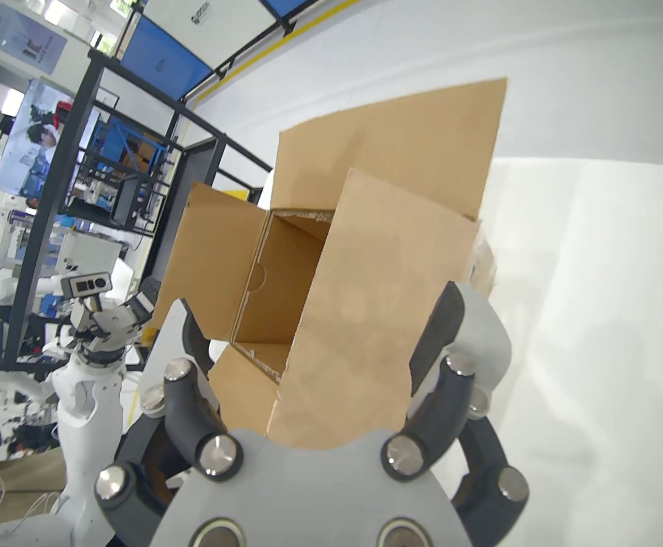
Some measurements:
closer: the surface at column 147, row 318 or the surface at column 499, row 260 ... the surface at column 499, row 260
distance from camera to the surface at column 296, row 1 ... 194.4 cm
the surface at column 147, row 318 → the surface at column 421, row 390 length ... 45.9 cm
the surface at column 499, row 151 camera depth ... 94.4 cm
the surface at column 421, row 390-the surface at column 121, row 330 closer to camera ... the surface at column 421, row 390
measured depth of the surface at column 87, row 317 ... 34.3 cm
point-to-point distance the surface at column 87, row 317–the surface at column 296, row 1 ... 286.4 cm
